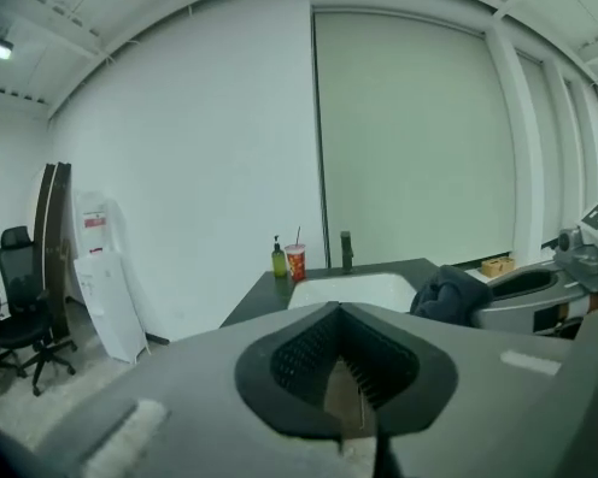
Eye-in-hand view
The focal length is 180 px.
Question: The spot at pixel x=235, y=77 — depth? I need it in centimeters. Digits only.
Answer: 79.5

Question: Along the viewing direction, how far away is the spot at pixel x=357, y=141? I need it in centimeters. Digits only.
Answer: 91.6

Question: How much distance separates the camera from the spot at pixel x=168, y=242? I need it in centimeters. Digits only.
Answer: 108.4

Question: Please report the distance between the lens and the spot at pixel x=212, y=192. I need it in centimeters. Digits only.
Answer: 96.4

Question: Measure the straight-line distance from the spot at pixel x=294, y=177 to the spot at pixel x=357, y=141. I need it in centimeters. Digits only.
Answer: 44.0

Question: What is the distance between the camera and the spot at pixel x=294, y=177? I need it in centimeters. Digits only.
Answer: 88.3

